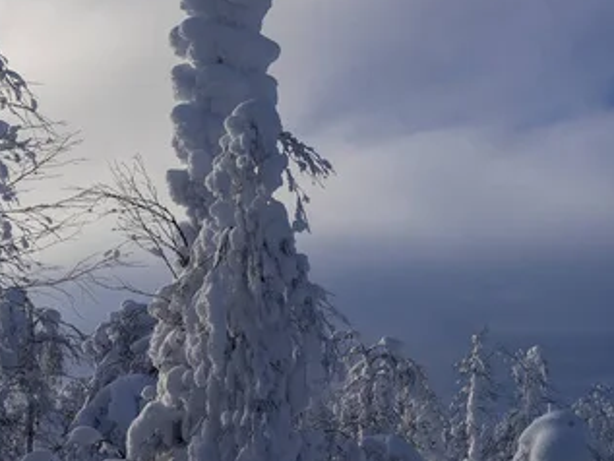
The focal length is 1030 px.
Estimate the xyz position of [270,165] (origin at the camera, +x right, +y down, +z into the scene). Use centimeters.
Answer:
(-32, -56, 894)

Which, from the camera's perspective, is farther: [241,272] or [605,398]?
[605,398]

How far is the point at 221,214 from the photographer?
354 inches

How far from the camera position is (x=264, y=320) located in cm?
915

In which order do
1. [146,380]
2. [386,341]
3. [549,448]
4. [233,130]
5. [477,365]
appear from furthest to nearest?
[477,365], [386,341], [146,380], [549,448], [233,130]

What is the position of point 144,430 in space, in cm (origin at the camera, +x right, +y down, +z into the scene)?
(-152, 188, 949)

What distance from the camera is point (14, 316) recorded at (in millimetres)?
22629

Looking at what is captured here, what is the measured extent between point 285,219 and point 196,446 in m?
2.21

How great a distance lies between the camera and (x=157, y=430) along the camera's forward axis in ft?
31.6

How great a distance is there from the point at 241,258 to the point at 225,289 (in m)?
0.31

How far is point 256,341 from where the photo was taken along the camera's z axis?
9.16 metres

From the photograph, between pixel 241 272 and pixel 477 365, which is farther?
pixel 477 365

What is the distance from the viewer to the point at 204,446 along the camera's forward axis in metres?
9.22

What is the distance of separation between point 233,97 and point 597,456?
6448 mm

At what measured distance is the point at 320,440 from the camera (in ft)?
47.5

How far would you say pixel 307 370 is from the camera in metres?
9.36

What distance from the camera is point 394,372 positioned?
2835 centimetres

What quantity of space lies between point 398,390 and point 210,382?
20052mm

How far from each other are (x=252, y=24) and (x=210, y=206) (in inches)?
75.8

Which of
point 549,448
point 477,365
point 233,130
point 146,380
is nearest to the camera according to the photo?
point 233,130

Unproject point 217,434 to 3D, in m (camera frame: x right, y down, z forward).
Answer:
(-0.82, 1.88, 9.36)

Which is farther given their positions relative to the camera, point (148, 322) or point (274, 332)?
point (148, 322)

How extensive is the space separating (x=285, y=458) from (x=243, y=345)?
1106 millimetres
